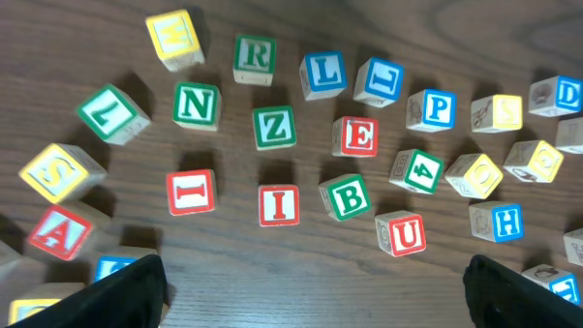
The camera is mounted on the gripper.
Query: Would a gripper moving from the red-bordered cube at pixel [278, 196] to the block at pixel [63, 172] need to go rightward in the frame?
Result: no
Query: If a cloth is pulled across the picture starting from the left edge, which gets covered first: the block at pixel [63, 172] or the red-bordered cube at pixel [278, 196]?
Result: the block
